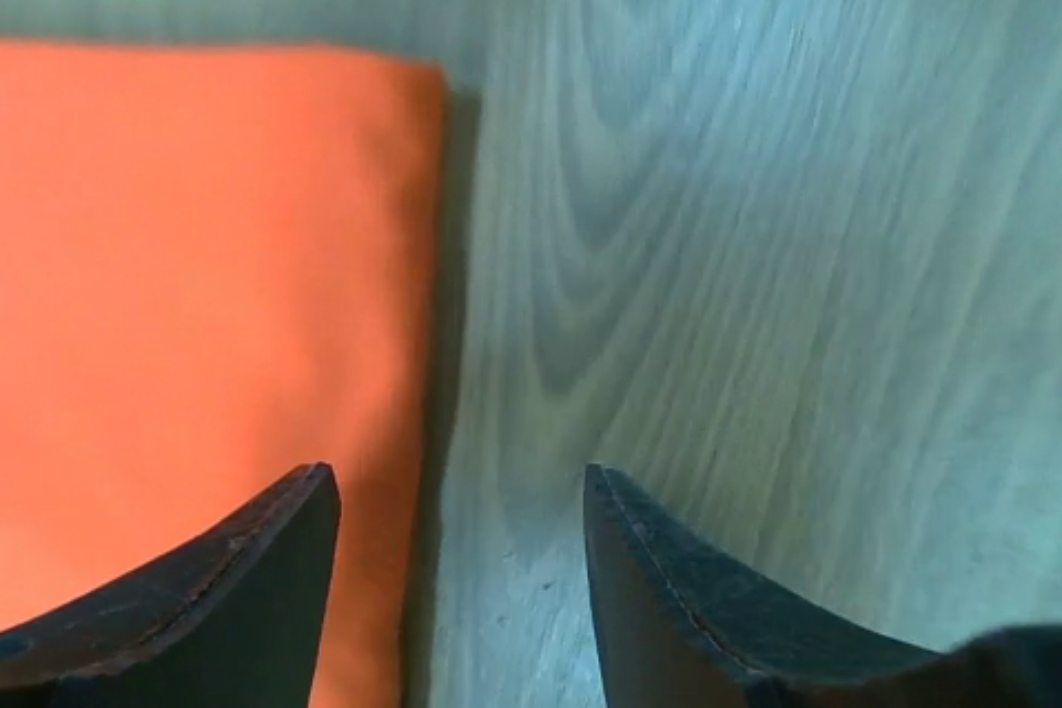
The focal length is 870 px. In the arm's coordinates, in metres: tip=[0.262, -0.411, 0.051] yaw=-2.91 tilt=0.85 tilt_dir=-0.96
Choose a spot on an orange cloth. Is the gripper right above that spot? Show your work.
Orange cloth: pixel (98, 287)
Spot straight below the gripper: (513, 455)
Offset right in the picture ≈ -0.084 m
Offset up in the picture ≈ 0.034 m
Picture right, in the arm's axes = (cos(yaw), sin(yaw)) = (cos(-2.91), sin(-2.91)) = (-0.973, -0.230)
Picture up, in the arm's axes = (-sin(yaw), cos(yaw)) = (0.230, -0.973)
Move = offset right · picture right + offset up · picture up = -0.084 · (-0.973, -0.230) + 0.034 · (0.230, -0.973) = (0.090, -0.014) m
Goal = tip + move = (0.262, -0.411) + (0.090, -0.014) = (0.352, -0.425) m
Distance to move = √(0.090² + (-0.014)²) = 0.091 m
Lined up (within 0.02 m)? 0.091 ≥ 0.02, so no
